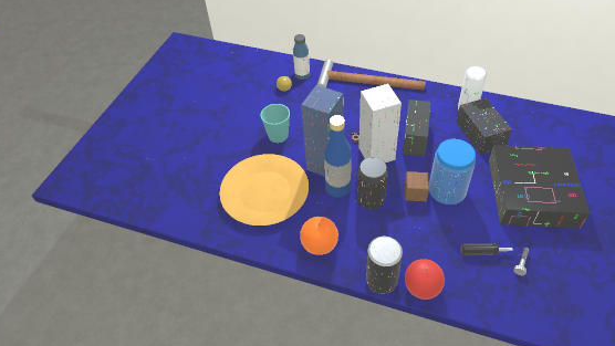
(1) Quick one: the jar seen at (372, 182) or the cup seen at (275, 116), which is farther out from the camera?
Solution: Farther: the cup
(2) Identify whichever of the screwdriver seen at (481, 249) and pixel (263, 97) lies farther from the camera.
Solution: Farther: pixel (263, 97)
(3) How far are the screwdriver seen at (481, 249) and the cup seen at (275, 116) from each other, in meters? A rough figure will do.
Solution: Around 0.60 m, point to point.
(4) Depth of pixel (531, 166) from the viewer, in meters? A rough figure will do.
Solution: Somewhere near 1.19 m.
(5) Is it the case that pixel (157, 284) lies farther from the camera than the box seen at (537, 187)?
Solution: Yes
